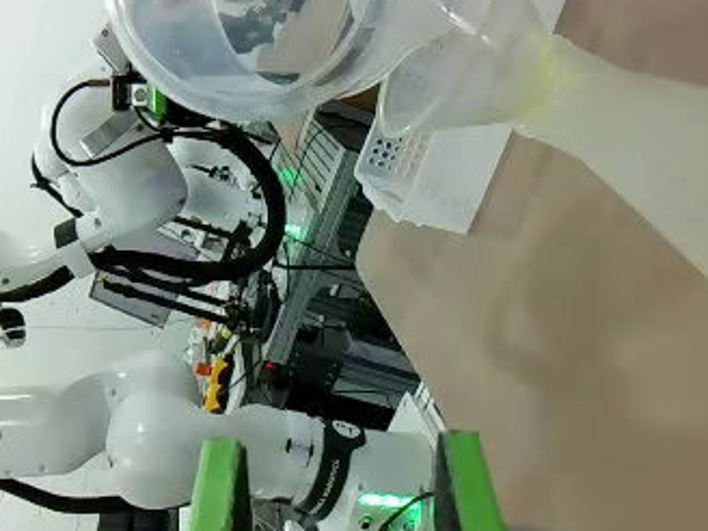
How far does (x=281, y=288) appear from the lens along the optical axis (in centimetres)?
193.6

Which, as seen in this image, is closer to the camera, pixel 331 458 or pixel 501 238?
pixel 501 238

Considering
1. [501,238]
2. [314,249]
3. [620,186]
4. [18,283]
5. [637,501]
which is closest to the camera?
[620,186]

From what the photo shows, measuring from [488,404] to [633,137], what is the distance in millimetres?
335

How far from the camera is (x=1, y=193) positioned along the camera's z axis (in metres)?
4.081

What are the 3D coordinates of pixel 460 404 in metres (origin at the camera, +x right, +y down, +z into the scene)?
(0.092, 0.119, 0.665)

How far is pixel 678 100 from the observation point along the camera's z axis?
0.337 metres

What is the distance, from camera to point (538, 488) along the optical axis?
20.33 inches

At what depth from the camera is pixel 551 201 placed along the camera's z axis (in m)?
0.625

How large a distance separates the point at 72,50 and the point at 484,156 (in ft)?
12.429

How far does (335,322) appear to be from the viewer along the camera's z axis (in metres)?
2.170

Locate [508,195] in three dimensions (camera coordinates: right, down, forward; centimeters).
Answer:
(14.0, -6.3, 70.0)

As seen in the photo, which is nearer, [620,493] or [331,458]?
[620,493]

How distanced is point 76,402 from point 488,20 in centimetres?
69.7

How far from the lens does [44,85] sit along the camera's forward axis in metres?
3.981

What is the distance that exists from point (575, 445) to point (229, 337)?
1791 mm

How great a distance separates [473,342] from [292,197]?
157.4 cm

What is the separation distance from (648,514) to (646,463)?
3.1cm

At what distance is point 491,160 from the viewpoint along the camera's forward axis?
0.733 meters

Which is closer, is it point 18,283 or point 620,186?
point 620,186

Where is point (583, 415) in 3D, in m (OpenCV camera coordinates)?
(0.152, 0.098, 0.498)

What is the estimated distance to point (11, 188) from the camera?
4.084 m

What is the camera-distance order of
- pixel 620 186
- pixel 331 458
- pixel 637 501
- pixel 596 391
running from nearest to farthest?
pixel 620 186
pixel 637 501
pixel 596 391
pixel 331 458
